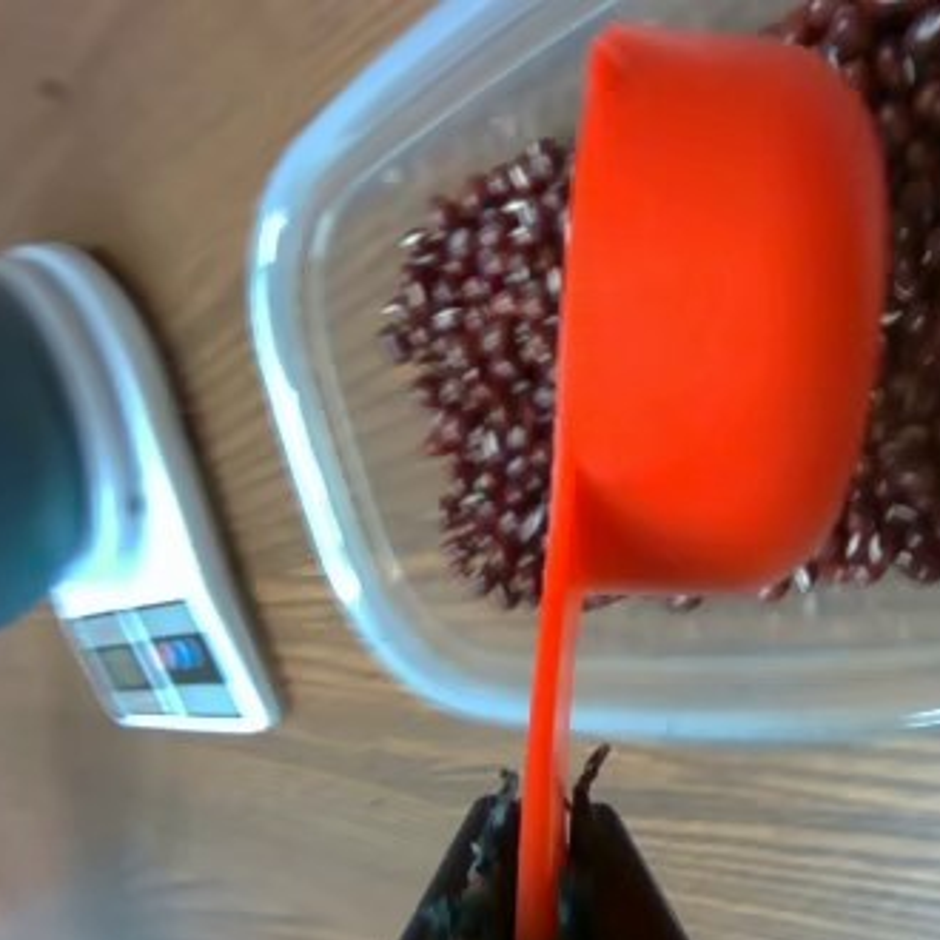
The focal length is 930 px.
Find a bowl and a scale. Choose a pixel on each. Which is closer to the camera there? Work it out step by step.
Bowl: at (776, 667), depth ≈ 14.3 cm
Scale: at (155, 616), depth ≈ 39.5 cm
Comparison: 14.3 < 39.5
Closer to the camera: bowl
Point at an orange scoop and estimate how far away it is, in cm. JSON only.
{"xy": [730, 229], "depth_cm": 9.4}
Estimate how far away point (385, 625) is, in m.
0.192
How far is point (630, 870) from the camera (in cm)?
7.6
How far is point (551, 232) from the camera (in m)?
0.176
